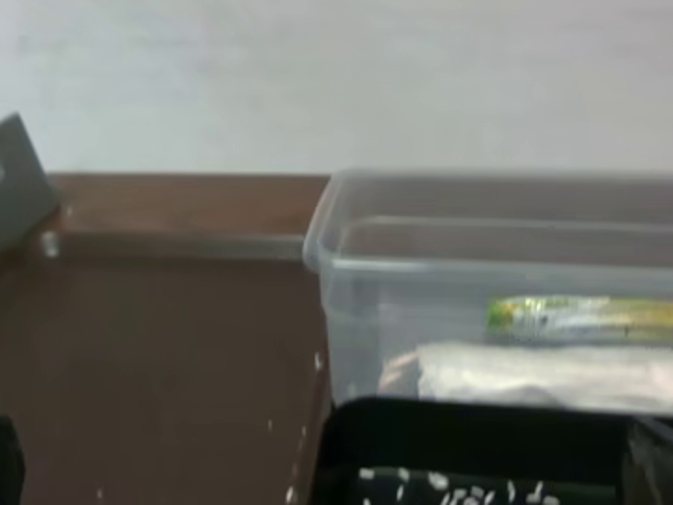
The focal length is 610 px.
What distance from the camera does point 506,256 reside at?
0.406 meters

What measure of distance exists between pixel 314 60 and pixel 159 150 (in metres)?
0.197

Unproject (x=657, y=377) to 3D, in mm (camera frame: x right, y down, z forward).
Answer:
(164, 64, 316)

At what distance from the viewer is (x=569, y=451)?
0.288 m

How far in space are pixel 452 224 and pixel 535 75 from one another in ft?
0.812

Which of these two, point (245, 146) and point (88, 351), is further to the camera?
point (245, 146)

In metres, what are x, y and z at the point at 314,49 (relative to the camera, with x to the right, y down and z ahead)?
(-0.022, -0.193, 0.573)

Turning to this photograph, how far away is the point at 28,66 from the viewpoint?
617 millimetres

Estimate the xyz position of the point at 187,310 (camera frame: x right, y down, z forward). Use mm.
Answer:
(-107, 41, 432)

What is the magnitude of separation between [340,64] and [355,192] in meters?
0.249

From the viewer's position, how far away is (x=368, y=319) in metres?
0.286

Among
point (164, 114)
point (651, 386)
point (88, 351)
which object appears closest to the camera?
point (651, 386)

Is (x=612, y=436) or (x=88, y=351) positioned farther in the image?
(x=88, y=351)

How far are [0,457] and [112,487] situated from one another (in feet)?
0.780

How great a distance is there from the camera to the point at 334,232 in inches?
13.21

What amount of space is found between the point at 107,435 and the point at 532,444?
22.4 cm

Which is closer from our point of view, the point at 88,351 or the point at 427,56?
the point at 88,351

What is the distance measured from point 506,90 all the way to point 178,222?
32.9 centimetres

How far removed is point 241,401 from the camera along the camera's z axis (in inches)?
13.78

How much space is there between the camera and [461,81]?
57.0cm

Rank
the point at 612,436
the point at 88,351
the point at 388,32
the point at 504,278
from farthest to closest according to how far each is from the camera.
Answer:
1. the point at 388,32
2. the point at 88,351
3. the point at 504,278
4. the point at 612,436

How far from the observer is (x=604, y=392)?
31.2 centimetres

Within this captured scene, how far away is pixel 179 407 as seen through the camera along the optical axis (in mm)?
347
